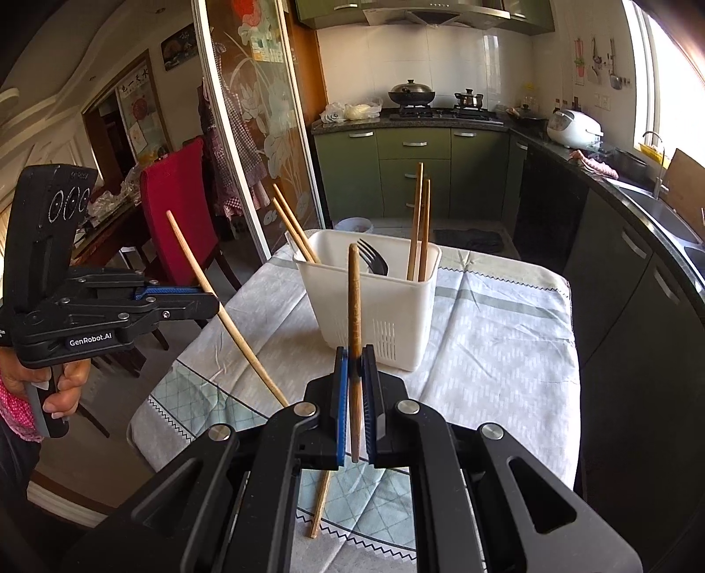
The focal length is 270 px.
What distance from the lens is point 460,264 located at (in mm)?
469

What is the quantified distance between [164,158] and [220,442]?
1.077 metres

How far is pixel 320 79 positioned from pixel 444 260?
196.0cm

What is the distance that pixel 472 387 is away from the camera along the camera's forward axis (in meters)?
0.297

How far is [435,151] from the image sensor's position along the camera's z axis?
4.825 feet

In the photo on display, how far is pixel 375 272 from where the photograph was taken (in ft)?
0.950

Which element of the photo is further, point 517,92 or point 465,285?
point 517,92

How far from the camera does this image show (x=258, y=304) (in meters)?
0.466

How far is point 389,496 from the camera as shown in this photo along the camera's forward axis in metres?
0.218

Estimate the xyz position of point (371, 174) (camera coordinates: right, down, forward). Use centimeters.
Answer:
(13.8, -76.1, 166.6)

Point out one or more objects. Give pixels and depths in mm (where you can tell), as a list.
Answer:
- darker brown chopstick (354, 300): 133 mm
- red chair (176, 207)
- glass sliding door (255, 132)
- black fork (374, 260): 290 mm
- white plastic utensil basket (396, 318): 262 mm
- loose chopstick (319, 507): 215 mm

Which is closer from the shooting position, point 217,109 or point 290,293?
point 290,293

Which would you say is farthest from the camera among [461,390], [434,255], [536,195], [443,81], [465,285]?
[443,81]

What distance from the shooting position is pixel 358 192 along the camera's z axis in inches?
69.86

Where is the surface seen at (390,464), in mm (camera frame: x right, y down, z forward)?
(12, 52, 69)

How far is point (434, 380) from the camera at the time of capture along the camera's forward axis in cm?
31.1

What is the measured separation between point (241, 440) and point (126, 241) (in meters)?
1.717

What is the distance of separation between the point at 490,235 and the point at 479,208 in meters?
0.204
